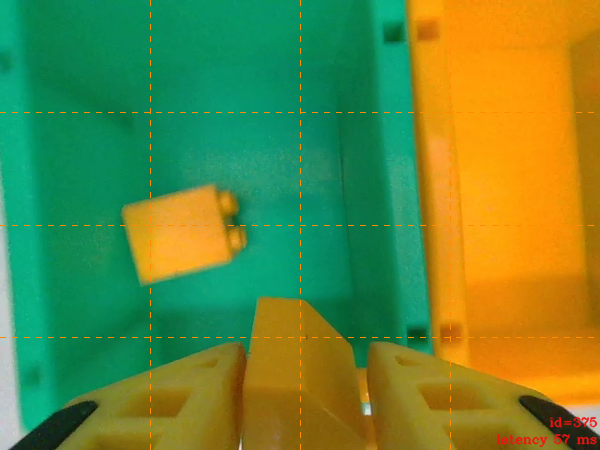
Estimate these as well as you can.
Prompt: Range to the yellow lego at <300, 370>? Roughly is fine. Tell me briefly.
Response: Roughly 0.07 m from the viewpoint.

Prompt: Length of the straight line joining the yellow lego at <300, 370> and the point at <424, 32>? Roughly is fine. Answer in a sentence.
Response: I get 0.10 m.

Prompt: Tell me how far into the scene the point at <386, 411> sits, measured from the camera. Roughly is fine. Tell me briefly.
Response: Approximately 0.08 m.

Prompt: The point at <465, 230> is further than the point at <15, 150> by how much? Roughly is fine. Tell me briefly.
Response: Roughly 0.08 m farther from the camera.

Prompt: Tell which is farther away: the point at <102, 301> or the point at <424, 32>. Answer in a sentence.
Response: My answer is the point at <102, 301>.

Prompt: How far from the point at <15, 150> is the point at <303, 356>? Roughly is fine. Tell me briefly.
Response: Roughly 0.10 m in a straight line.

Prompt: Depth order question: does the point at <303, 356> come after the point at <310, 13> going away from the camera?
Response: no

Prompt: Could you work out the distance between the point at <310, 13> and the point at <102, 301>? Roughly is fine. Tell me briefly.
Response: approx 0.13 m

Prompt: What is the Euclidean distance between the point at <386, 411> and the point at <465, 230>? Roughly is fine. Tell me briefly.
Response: About 0.13 m.

